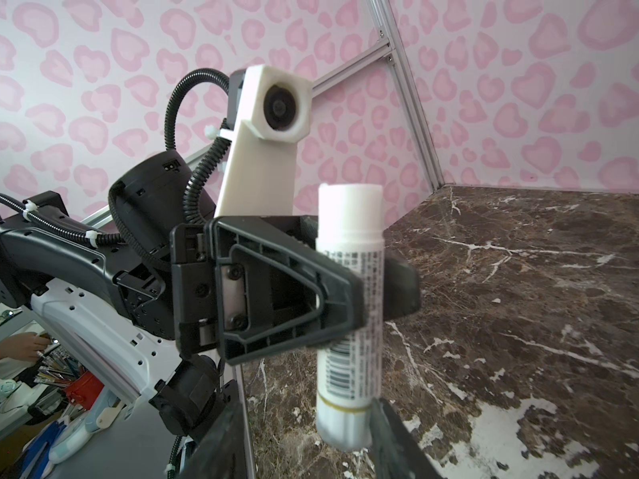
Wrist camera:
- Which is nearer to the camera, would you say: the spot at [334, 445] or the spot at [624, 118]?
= spot at [334, 445]
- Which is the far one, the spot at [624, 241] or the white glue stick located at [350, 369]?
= spot at [624, 241]
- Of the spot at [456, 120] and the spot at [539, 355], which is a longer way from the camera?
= spot at [456, 120]
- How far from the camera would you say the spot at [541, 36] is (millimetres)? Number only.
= 485
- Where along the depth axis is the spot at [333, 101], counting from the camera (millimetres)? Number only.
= 724
